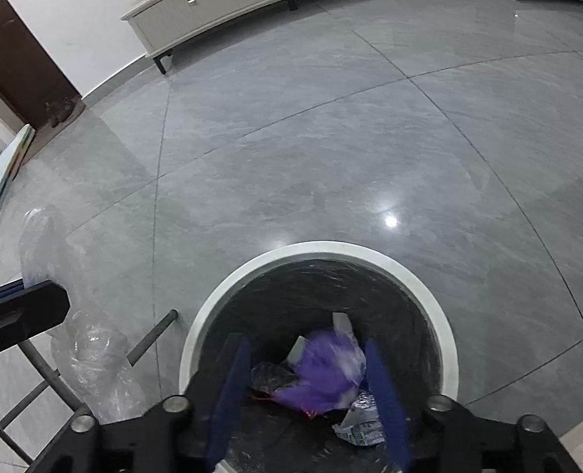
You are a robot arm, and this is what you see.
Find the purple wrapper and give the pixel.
column 320, row 376

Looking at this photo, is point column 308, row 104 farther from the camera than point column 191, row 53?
no

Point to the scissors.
I'd need a view that shows the scissors, and this one doesn't.

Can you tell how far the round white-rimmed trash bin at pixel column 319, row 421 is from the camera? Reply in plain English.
It's 14.8 inches away.

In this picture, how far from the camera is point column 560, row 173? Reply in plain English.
21.1 inches, roughly.

